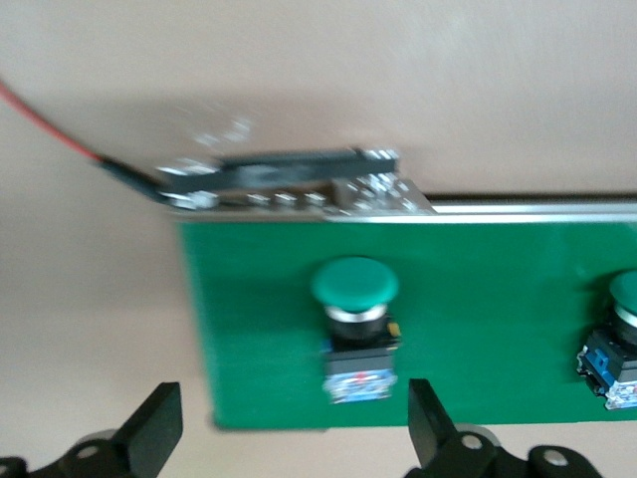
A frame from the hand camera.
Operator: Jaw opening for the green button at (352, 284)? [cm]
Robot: 2.8
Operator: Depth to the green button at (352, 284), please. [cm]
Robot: 19.5
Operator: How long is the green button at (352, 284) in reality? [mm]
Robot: 44
